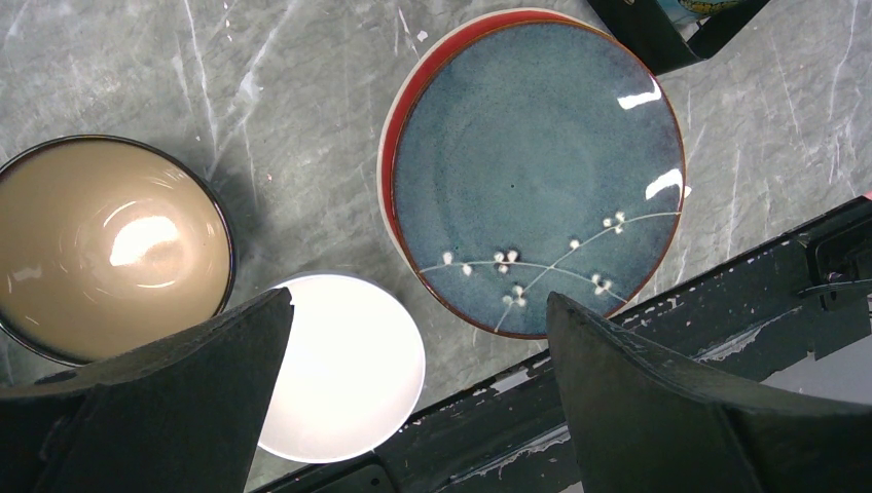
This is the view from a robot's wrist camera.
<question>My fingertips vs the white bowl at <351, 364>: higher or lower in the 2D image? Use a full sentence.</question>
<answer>In the 2D image, the fingertips appear higher than the white bowl at <351, 364>.</answer>
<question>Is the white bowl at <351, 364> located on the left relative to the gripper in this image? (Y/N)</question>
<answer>Y</answer>
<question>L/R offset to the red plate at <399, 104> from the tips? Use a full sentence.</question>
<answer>Relative to the jaws, the side-to-side position of the red plate at <399, 104> is 2 cm left.</answer>
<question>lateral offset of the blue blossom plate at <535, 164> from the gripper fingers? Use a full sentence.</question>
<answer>Taken left-right from the claw, the blue blossom plate at <535, 164> is located 8 cm right.</answer>
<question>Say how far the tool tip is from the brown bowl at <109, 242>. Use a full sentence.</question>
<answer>The straight-line distance between the gripper tips and the brown bowl at <109, 242> is 23 cm.</answer>
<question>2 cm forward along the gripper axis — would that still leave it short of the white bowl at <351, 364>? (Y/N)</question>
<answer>Y</answer>
